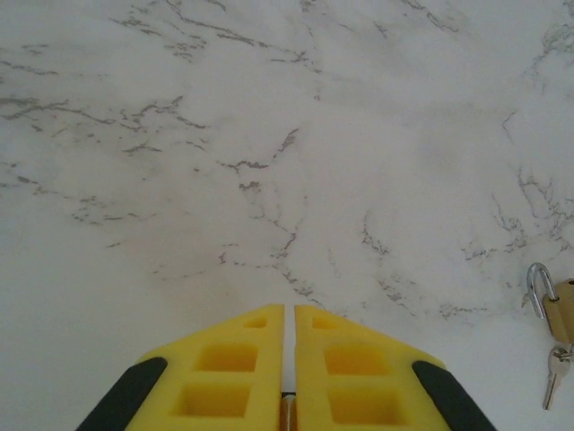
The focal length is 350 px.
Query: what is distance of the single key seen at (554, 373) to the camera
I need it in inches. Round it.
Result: 7 inches.
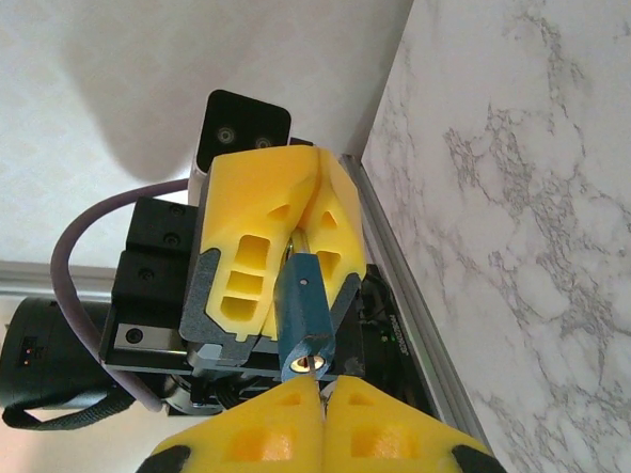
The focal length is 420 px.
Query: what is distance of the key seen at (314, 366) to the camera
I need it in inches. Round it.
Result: 4 inches.
